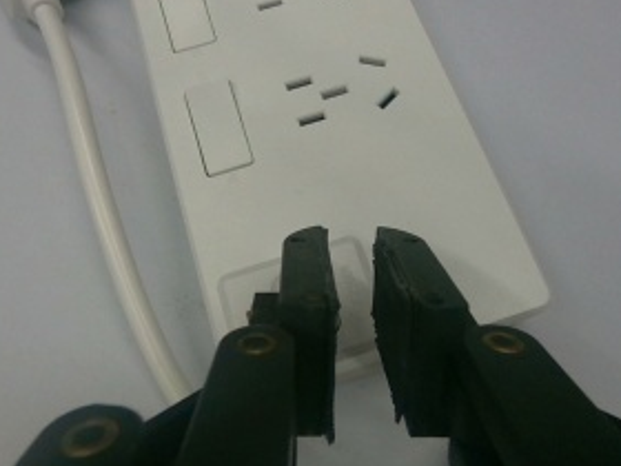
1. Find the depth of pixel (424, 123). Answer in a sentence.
It's roughly 13.5 cm from the lens.
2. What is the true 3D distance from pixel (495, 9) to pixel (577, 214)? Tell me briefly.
Best guess: 8.3 cm.
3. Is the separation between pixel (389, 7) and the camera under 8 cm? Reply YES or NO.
NO.
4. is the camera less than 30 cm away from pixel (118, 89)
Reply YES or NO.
YES.
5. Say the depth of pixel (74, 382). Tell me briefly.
Depth: 14.1 cm.
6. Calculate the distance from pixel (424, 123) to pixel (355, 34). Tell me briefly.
Straight line: 3.6 cm.
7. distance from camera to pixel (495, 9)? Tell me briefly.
Approximately 17.9 cm.
